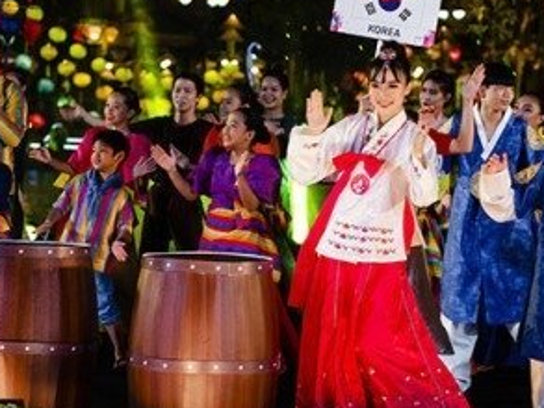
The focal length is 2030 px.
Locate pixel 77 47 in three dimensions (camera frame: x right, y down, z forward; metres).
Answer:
(-2.52, -2.03, 26.28)

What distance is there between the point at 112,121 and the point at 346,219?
3.57 metres

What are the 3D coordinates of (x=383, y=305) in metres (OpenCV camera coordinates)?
(0.43, 0.39, 7.79)

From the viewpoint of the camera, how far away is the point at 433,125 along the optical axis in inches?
399

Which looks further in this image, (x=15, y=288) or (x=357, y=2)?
(x=357, y=2)

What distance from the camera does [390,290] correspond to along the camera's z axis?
7.81m

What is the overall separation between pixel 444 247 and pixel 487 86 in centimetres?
96

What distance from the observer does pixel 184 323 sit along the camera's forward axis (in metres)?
7.32

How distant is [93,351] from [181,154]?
3.09 metres

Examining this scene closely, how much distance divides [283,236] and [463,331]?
44.2 inches

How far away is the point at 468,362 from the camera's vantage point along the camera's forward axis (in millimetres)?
9716

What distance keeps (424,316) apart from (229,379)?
55.7 inches

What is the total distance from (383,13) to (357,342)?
252 centimetres

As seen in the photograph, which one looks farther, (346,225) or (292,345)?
(292,345)

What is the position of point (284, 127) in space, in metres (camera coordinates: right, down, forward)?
(0.07, -0.43, 11.33)

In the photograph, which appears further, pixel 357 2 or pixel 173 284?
pixel 357 2

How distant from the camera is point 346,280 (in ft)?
25.7

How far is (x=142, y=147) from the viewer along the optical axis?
1115cm

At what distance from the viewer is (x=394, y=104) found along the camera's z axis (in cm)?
790

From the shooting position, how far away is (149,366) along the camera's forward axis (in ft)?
24.3

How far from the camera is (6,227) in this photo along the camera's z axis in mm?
10776
